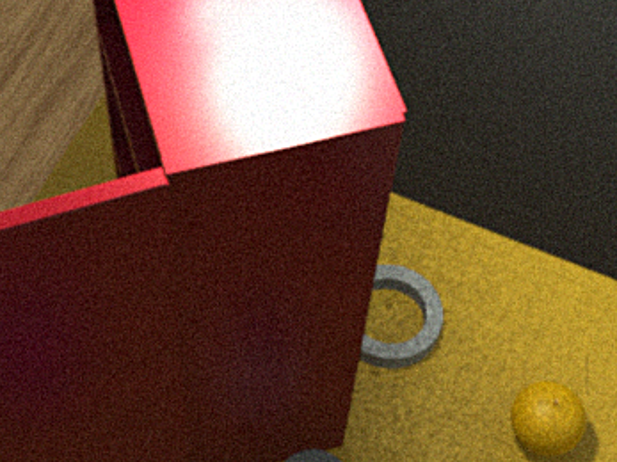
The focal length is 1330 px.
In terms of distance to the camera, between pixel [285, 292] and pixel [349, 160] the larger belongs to pixel [285, 292].
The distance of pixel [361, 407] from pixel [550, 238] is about 61 cm.
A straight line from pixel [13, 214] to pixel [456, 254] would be 73 cm long.
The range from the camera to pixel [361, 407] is 135 cm.
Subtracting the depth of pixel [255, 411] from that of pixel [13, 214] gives -38 cm.
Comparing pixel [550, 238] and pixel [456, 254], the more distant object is pixel [550, 238].
